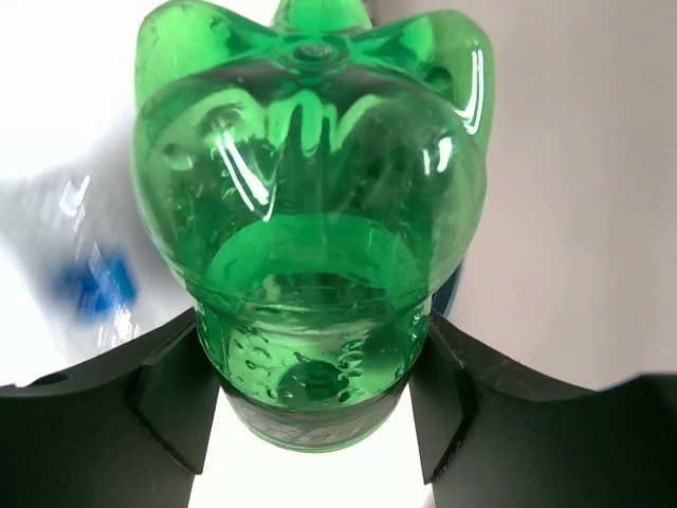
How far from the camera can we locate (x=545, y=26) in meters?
0.538

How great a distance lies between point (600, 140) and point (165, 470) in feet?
2.115

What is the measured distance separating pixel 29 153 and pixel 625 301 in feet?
2.539

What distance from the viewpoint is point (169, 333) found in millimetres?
106

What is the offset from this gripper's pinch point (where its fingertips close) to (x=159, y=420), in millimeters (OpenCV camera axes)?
(-32, 19, -60)

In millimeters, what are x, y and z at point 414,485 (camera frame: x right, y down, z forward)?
(181, 493, 894)

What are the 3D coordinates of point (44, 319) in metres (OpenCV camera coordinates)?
(-0.254, 0.054, 0.366)

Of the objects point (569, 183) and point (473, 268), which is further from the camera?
point (473, 268)

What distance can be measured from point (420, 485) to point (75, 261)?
85.4 cm

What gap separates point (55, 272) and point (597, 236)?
2.261ft

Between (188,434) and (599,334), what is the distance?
0.752m

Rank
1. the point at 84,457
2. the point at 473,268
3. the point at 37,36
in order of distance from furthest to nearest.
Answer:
1. the point at 473,268
2. the point at 37,36
3. the point at 84,457

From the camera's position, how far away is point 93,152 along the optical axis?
38.2 centimetres

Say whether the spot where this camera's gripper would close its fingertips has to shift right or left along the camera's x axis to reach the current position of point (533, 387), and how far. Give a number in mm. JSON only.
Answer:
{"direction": "right", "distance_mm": 40}

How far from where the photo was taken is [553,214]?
0.641 m

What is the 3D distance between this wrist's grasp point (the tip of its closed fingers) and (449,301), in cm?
27.7

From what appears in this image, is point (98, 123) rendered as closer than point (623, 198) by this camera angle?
Yes

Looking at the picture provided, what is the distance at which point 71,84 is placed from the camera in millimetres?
365

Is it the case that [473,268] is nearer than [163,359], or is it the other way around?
[163,359]

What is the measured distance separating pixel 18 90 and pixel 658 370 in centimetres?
88.3

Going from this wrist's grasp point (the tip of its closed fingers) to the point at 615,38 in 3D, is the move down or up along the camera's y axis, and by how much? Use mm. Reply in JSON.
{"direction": "up", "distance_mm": 282}

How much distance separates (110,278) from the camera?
36.5cm

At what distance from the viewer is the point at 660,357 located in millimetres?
629

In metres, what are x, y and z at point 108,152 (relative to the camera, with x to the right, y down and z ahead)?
(-0.211, -0.100, 0.392)

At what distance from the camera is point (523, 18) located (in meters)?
0.549

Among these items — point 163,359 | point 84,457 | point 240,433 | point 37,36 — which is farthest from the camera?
point 240,433

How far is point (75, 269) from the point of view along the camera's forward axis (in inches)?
14.58
